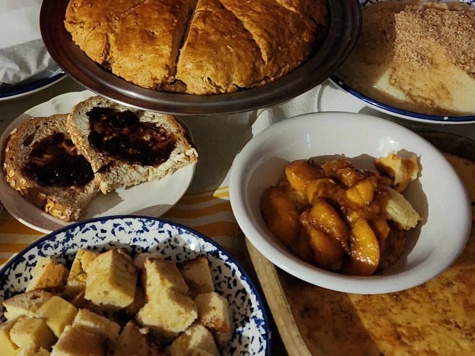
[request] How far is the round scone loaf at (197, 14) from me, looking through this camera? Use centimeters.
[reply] 70.2 cm.
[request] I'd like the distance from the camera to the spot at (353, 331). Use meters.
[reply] 0.602 m.
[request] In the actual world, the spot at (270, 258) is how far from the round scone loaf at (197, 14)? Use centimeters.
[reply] 20.7 cm.
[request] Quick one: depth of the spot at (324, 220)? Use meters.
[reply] 0.629 m.
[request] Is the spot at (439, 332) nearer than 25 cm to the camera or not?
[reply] No.
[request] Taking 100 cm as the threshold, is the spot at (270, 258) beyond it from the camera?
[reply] No.
